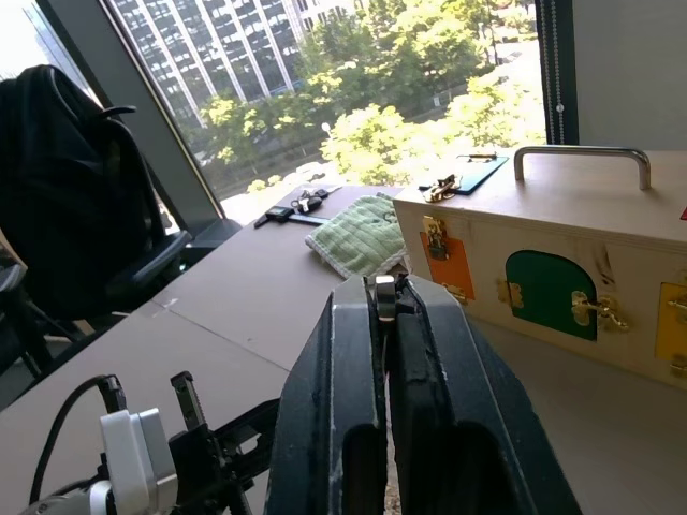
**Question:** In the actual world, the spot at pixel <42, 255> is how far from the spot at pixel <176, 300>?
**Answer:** 45.1 centimetres

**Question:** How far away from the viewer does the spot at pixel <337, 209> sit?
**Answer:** 69.0 centimetres

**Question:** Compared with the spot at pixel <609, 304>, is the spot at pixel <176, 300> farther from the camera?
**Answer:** yes

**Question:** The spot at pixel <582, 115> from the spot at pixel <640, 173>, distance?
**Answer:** 34.9 centimetres

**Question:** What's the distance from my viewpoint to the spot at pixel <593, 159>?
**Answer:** 33.2 centimetres

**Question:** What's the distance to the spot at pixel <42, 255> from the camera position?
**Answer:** 89.2 centimetres

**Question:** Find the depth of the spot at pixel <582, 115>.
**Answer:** 57.8 centimetres

